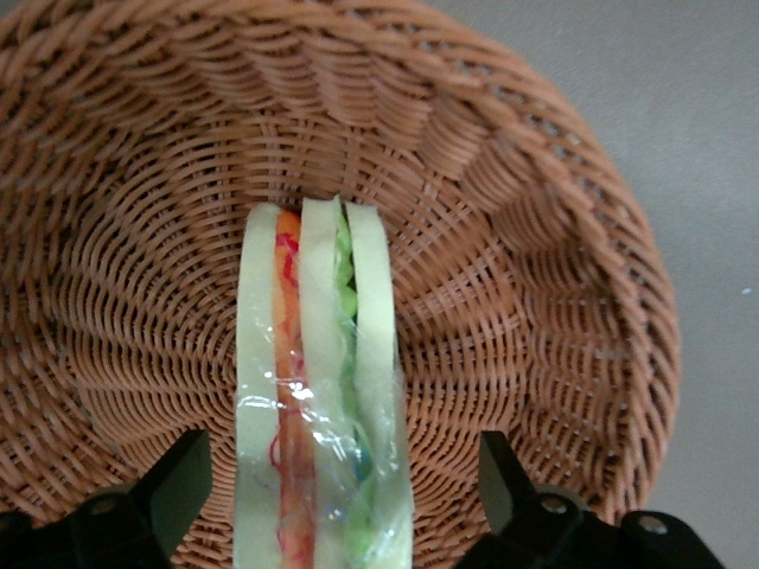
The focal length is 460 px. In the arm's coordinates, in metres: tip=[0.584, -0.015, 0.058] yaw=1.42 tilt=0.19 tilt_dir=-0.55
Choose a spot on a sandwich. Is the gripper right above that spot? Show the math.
Sandwich: at (317, 392)
Where the gripper would land: (348, 437)
Error right in the image ≈ -0.006 m
Error up in the image ≈ 0.031 m
Image right, in the arm's axes = (cos(yaw), sin(yaw)) = (cos(1.42), sin(1.42)) = (0.150, 0.989)
Image up, in the arm's axes = (-sin(yaw), cos(yaw)) = (-0.989, 0.150)
Move = error right · image right + error up · image up = -0.006 · (0.150, 0.989) + 0.031 · (-0.989, 0.150) = (-0.032, -0.001) m
New position = tip + move = (0.584, -0.015) + (-0.032, -0.001) = (0.552, -0.016) m
Length of the move = √((-0.032)² + (-0.001)²) = 0.032 m
Lined up (within 0.02 m)? 0.032 ≥ 0.02, so no
